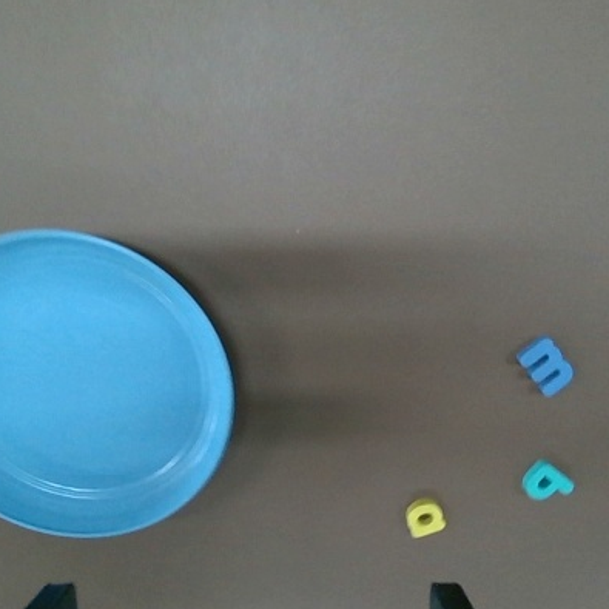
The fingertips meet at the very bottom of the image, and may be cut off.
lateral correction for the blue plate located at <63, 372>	left
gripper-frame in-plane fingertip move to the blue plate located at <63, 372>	0.13m to the left, 0.04m up
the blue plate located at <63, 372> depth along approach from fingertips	0.21m
